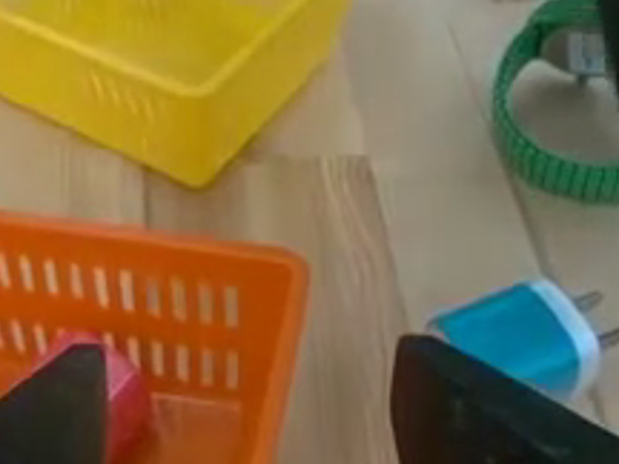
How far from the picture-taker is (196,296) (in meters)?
0.239

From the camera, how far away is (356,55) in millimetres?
369

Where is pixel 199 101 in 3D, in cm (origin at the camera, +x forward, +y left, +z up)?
(27.7, 3.4, 3.9)

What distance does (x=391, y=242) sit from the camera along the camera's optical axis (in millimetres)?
307

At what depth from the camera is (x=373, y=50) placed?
37.2 cm

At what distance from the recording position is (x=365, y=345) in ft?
0.918

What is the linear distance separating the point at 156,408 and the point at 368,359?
0.063m

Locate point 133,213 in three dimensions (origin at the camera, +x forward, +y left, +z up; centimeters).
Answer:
(31.3, 6.1, 0.6)

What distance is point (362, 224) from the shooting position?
311 mm

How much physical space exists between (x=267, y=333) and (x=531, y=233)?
10.9 cm

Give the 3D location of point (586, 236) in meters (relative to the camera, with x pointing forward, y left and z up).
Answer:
(0.310, -0.086, -0.001)

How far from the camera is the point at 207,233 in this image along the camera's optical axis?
308 mm

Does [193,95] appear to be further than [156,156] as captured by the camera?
No

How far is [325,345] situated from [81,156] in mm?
118

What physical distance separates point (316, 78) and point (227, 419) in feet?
0.498

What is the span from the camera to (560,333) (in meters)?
0.250

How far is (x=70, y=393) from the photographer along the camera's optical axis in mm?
86

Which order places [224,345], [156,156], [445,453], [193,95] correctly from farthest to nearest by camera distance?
[156,156] > [193,95] > [224,345] > [445,453]

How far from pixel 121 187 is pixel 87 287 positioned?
84 mm

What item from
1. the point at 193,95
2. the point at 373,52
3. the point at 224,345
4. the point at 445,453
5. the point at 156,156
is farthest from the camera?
the point at 373,52

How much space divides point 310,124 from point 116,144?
0.235 ft

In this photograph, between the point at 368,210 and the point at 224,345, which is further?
the point at 368,210
